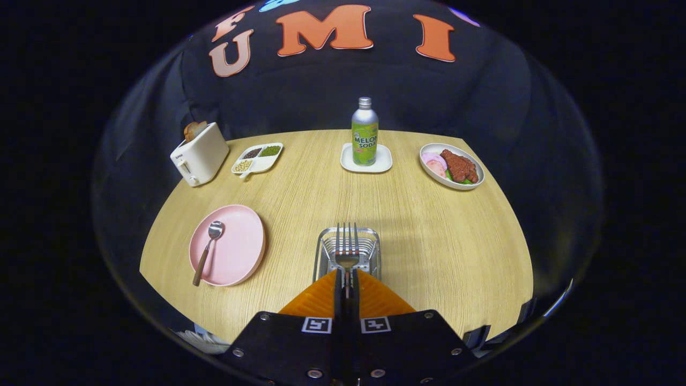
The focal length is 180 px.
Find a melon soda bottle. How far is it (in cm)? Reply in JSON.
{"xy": [365, 132], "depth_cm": 36.6}
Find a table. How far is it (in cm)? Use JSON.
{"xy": [429, 236], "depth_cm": 30.3}
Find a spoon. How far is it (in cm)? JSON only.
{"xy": [207, 251], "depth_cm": 26.1}
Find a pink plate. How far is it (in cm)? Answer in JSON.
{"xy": [238, 246], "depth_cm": 29.8}
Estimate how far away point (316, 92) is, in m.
0.569
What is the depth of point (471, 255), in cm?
25.9
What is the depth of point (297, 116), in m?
0.673
